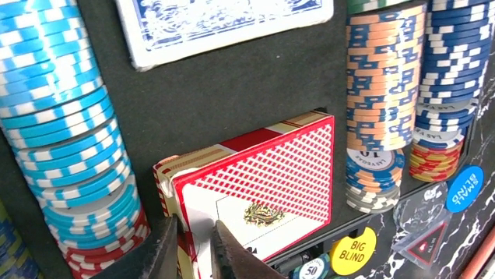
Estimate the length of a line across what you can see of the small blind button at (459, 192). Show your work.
Physical size ≈ 5.2 cm
Edges: (445, 207), (482, 170)
Size in the image = √((482 − 445)² + (207 − 170)²) = 52 px
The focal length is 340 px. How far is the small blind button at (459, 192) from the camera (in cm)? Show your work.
Depth = focal length × physical size / size in the image = 340 × 5.2 / 52 = 34.0 cm
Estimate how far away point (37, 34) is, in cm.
10.0
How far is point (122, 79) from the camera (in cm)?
12.8
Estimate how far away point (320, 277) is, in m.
0.302
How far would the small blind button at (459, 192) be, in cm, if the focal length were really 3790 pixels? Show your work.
Depth = focal length × physical size / size in the image = 3790 × 5.2 / 52 = 379.0 cm
